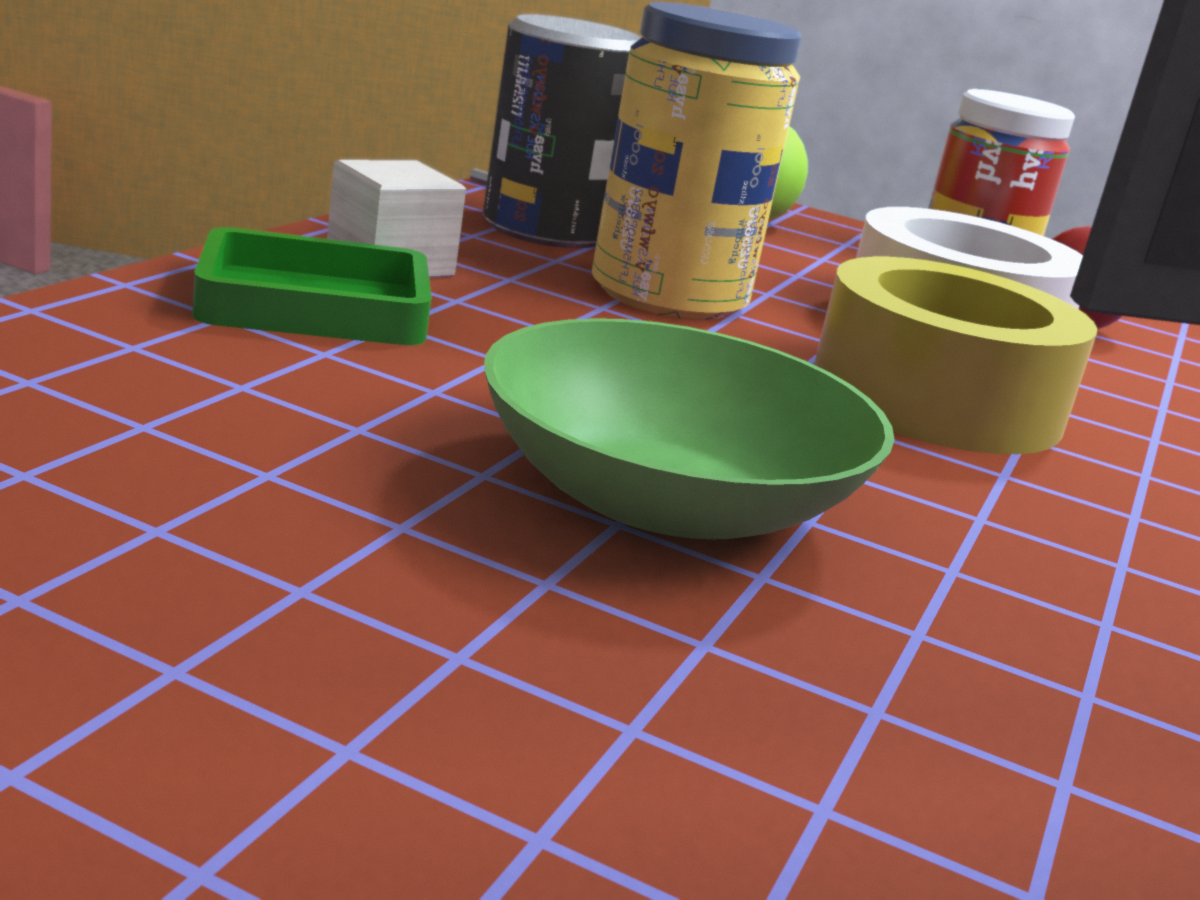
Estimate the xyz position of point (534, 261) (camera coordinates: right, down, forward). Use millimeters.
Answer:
(-34, -97, 705)

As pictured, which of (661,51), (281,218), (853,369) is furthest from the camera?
(281,218)

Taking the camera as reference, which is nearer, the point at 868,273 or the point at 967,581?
the point at 967,581

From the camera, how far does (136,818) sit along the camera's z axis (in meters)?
0.285

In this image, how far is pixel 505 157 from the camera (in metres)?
0.725

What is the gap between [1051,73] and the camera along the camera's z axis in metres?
1.060

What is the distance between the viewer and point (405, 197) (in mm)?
622

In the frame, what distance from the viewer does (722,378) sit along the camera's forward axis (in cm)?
51.7

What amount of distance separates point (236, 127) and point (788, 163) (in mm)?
2644

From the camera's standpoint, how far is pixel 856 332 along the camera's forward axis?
0.571 metres

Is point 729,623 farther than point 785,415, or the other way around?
point 785,415

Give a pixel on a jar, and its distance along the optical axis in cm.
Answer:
(695, 160), 62.2 cm

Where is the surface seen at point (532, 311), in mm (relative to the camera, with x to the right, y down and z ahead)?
(-31, -63, 630)

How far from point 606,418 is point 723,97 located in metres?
0.188

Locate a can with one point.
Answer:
(555,129)

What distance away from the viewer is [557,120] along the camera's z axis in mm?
705

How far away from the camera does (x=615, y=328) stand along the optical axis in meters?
0.513

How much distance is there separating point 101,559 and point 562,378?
183 mm

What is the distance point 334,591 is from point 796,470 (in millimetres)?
180
